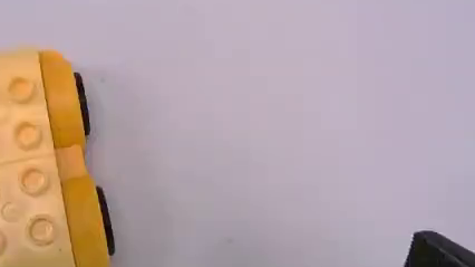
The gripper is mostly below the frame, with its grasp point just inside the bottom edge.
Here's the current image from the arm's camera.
Prompt: To grab the yellow toy taxi seen at (x=1, y=118), do I steer left or right?
Response: Left

Prompt: If the gripper moves 25 millimeters in the direction it points, is it still short of the yellow toy taxi seen at (x=1, y=118), or not? (Y/N)
Response: Y

Prompt: Vertical misalignment, gripper frame, to the yellow toy taxi seen at (x=1, y=118): how much and which way (mm)?
Response: Up 3 millimeters

